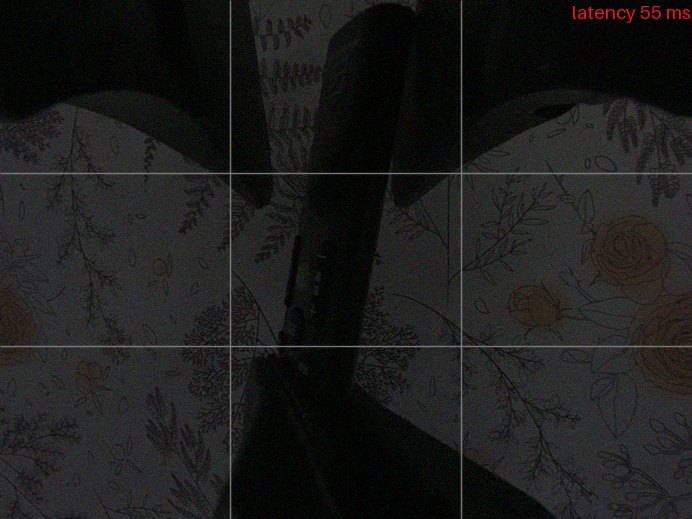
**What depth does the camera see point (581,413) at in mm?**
187 millimetres, roughly.

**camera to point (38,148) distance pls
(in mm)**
It's about 212 millimetres away.

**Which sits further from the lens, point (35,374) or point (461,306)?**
Point (35,374), I'd say.

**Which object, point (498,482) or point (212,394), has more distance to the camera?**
Point (212,394), it's more distant.

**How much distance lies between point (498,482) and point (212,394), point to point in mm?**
Straight line: 147 millimetres.

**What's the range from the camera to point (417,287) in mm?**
That's 192 millimetres.

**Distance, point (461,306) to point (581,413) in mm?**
About 63 millimetres, straight-line.

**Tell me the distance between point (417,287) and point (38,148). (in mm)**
Somewhere around 186 millimetres.

